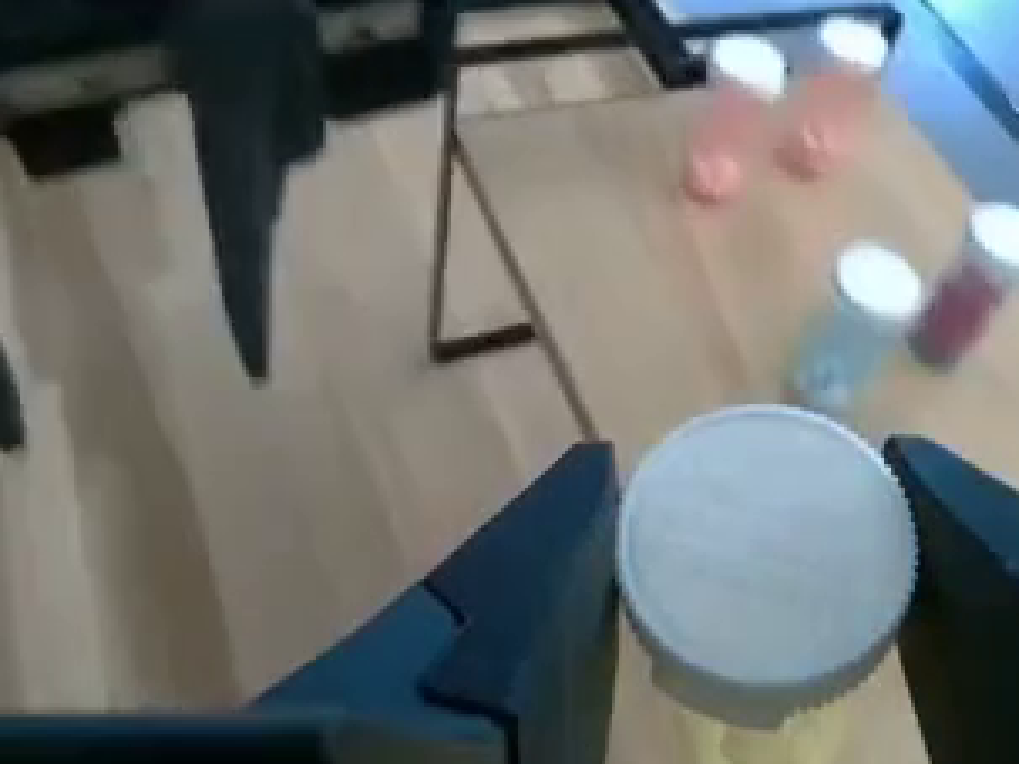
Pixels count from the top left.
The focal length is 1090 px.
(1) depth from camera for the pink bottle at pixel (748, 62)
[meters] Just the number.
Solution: 0.382
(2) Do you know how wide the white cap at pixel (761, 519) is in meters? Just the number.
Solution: 0.026
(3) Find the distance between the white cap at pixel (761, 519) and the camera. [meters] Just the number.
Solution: 0.093
